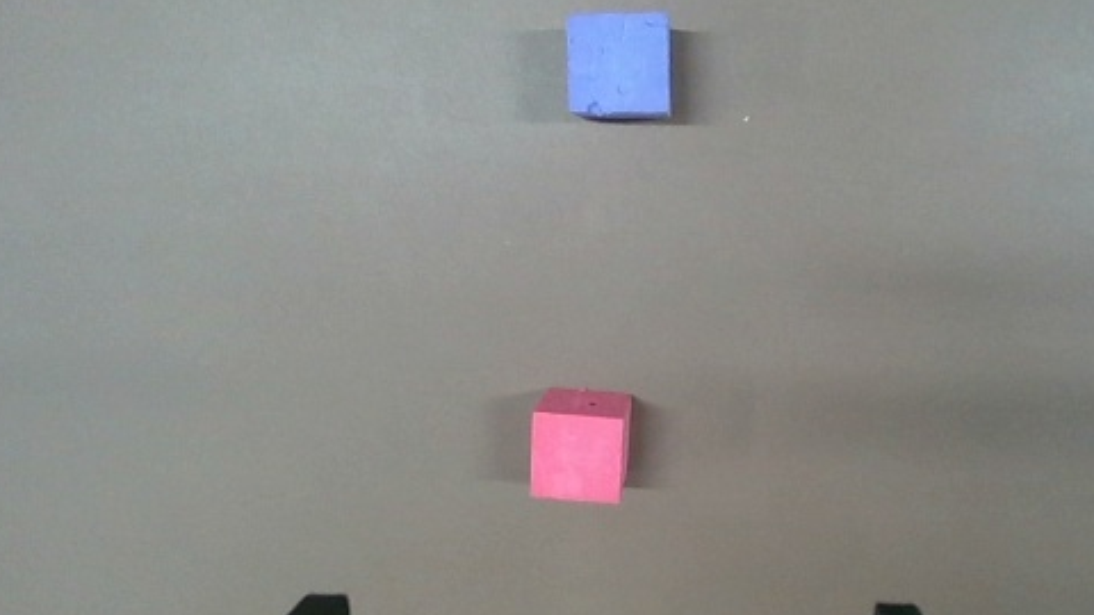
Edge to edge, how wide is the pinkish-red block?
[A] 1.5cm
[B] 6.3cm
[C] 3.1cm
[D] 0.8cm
[B] 6.3cm
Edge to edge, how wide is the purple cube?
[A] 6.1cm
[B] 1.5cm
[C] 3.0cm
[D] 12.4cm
[A] 6.1cm
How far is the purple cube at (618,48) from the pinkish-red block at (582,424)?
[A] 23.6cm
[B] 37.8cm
[A] 23.6cm
